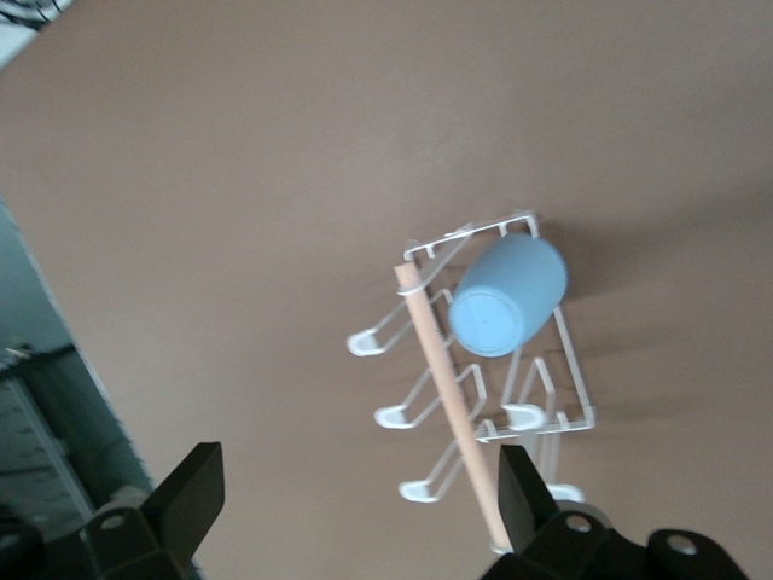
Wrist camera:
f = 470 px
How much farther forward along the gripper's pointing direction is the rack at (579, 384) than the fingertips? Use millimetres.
306
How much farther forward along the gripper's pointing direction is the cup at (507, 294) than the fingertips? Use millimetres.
146
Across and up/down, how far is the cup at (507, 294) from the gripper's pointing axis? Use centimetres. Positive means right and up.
8.7, 5.0
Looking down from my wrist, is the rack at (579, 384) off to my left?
No.
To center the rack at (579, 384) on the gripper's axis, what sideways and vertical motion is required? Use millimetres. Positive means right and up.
201, -56
